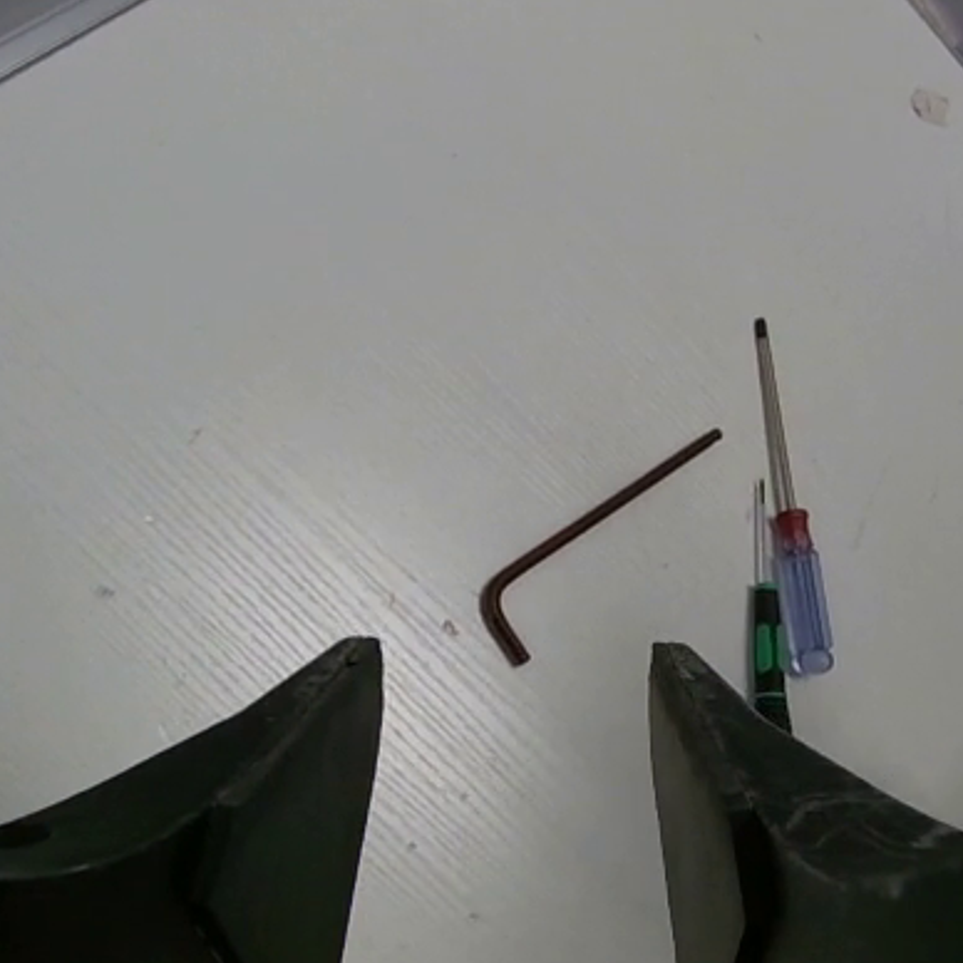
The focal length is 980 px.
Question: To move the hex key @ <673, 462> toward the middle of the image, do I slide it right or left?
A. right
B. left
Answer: B.

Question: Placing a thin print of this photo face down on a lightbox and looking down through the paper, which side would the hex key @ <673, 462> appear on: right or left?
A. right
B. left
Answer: B.

